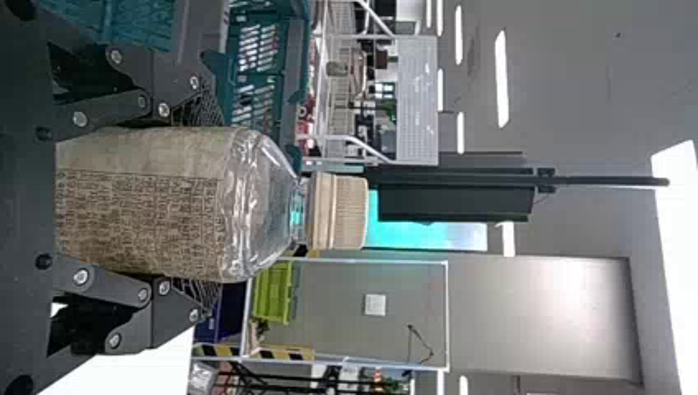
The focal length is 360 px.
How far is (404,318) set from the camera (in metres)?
2.20

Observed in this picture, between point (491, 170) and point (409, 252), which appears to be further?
point (409, 252)

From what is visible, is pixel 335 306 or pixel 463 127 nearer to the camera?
pixel 335 306

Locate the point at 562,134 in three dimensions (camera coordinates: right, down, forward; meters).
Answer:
(1.772, -0.528, 3.029)

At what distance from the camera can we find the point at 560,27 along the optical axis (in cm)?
316.5

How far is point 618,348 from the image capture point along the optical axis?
2061 millimetres

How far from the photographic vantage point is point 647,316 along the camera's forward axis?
1990 mm

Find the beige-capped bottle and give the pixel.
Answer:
[255, 203]

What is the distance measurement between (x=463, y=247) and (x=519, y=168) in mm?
822

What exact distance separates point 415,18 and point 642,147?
23.823ft

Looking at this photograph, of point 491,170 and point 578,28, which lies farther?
point 578,28

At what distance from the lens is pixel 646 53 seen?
6.950 ft

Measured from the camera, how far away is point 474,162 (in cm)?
167.1

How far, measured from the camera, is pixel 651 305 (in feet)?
6.49

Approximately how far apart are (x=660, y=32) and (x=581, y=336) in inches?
71.27

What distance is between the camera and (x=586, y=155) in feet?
8.72

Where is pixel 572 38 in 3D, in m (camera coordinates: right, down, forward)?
(1.822, -1.318, 2.964)

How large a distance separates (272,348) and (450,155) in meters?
1.54
